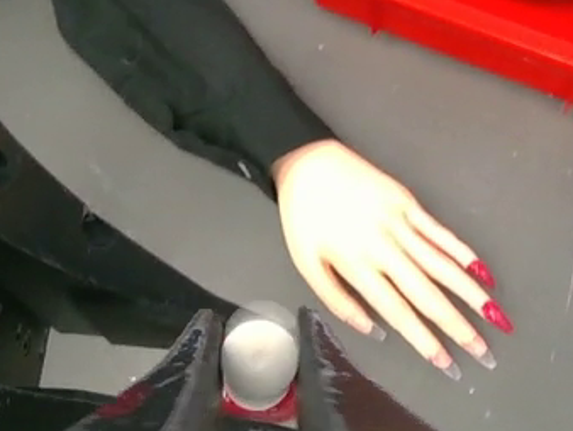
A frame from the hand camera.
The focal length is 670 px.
With respect to the gripper tips, the lateral displacement of the black sleeve @ (x=138, y=14) is 0.100 meters to the left.
The depth of the black sleeve @ (x=138, y=14) is 0.490 meters.
